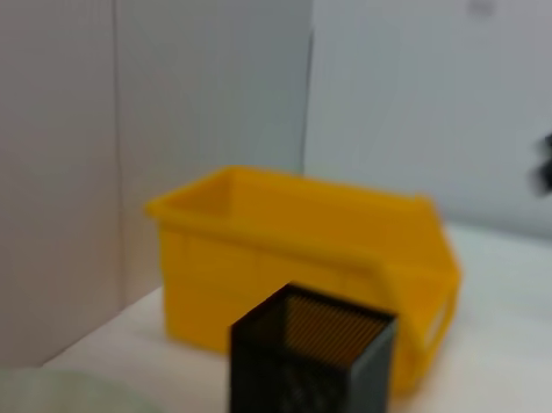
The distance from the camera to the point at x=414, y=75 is 86.2cm.
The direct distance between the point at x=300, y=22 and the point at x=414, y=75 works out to 15.1cm.
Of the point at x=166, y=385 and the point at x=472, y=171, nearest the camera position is the point at x=166, y=385.
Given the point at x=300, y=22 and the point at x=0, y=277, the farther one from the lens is the point at x=300, y=22.
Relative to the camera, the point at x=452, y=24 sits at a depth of 82.9cm.
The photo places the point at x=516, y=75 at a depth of 81.9cm.
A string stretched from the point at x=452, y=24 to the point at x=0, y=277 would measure 58.7cm.
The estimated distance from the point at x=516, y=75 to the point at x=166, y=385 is 54.5cm.
